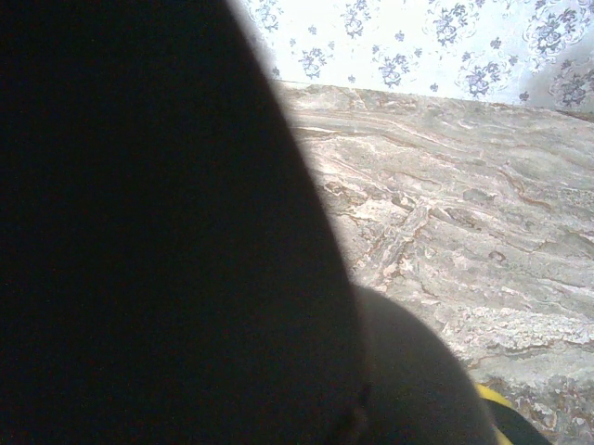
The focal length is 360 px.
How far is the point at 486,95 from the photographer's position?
0.49 m

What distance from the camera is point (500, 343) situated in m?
0.29

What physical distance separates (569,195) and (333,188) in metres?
0.25

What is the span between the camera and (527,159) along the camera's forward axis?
42.4cm

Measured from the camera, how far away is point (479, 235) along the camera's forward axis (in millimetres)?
357

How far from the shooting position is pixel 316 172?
1.396 ft

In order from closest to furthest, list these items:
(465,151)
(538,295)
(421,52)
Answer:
1. (538,295)
2. (465,151)
3. (421,52)

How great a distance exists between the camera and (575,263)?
333 mm

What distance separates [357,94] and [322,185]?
0.640 ft

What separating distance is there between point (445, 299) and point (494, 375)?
6.7 cm

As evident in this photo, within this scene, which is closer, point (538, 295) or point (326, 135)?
point (538, 295)

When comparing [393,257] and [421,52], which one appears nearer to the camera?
[393,257]

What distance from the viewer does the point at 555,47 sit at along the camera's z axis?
1.413 ft

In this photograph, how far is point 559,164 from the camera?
41.6 centimetres

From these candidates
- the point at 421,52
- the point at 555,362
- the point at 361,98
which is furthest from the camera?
the point at 361,98

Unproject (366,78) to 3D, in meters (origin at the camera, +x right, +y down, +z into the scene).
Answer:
(0.098, -0.209, 0.520)

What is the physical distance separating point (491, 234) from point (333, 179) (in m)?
0.17

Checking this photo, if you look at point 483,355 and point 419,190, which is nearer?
point 483,355

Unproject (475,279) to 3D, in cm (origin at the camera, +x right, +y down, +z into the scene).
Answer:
(16.1, 5.1, 32.7)

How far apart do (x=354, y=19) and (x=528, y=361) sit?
42.9 cm

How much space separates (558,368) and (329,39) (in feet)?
1.49

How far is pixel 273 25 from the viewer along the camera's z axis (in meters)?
0.50

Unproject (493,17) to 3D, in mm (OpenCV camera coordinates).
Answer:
(230, -244, 424)
